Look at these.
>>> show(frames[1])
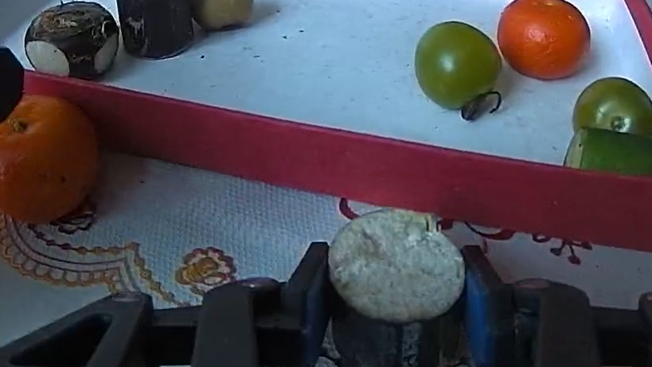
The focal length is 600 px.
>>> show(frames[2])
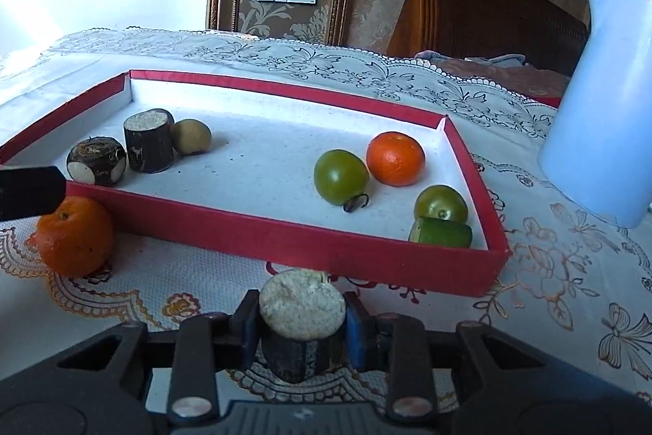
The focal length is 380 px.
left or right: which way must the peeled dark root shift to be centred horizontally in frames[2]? Right
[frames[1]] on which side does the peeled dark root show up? Left
